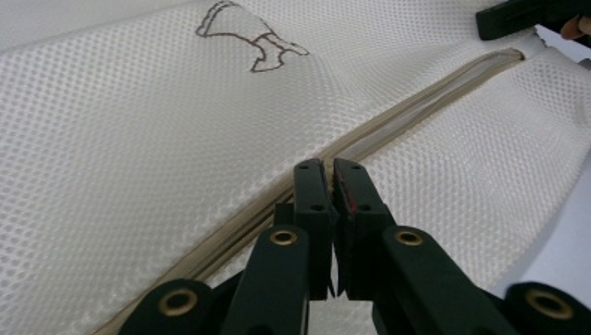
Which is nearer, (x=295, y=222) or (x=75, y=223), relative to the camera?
(x=295, y=222)

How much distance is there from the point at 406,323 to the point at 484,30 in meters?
0.280

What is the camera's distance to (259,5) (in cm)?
27.2

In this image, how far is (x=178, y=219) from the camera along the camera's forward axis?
0.157 metres

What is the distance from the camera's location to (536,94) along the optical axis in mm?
239

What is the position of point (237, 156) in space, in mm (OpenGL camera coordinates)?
(-32, 6, -179)

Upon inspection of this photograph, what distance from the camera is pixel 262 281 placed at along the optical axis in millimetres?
62

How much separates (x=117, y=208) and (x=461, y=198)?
187 millimetres

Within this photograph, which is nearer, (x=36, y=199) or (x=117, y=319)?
(x=117, y=319)

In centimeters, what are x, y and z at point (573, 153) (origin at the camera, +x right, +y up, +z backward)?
(19.0, 1.0, -22.0)

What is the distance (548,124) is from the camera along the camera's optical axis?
0.757 feet

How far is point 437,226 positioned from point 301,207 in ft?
0.371

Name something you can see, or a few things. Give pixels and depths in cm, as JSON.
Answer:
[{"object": "zipper", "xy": [427, 91], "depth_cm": 22.2}]

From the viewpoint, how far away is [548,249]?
20.8 centimetres

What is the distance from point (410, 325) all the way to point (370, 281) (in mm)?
19

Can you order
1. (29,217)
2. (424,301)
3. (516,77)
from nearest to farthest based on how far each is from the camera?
(424,301) → (29,217) → (516,77)

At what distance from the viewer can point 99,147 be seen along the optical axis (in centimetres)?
19.0

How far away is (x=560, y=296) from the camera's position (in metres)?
0.060
